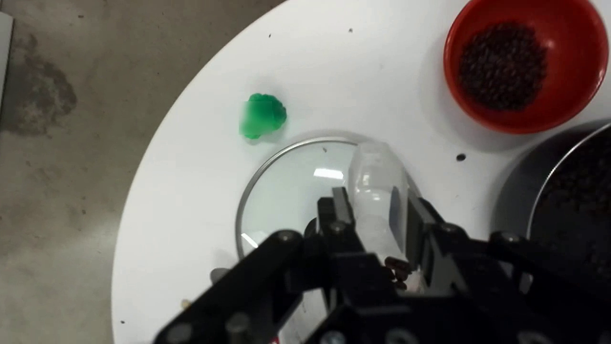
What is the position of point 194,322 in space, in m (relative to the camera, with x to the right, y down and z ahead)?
(-0.026, 0.035, 0.083)

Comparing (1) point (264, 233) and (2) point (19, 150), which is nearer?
(1) point (264, 233)

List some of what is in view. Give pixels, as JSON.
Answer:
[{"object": "glass lid", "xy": [281, 195]}]

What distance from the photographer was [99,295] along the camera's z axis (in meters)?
1.32

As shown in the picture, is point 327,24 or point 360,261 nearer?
point 360,261

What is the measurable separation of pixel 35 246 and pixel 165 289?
1194mm

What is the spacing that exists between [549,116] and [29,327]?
180.0 centimetres

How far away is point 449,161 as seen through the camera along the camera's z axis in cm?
44.2

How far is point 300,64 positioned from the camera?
0.46 metres

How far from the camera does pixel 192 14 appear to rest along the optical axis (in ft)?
3.99

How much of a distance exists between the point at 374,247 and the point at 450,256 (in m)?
0.05

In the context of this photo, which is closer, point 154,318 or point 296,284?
point 296,284

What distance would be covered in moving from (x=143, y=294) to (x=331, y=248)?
1.601 ft

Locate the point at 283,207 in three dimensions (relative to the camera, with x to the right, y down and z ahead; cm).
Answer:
(-2.9, 4.6, 46.7)

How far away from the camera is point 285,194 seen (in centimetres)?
46.6

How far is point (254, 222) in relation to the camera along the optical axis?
0.47 metres

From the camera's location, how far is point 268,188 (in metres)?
0.47

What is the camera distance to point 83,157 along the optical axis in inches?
51.06
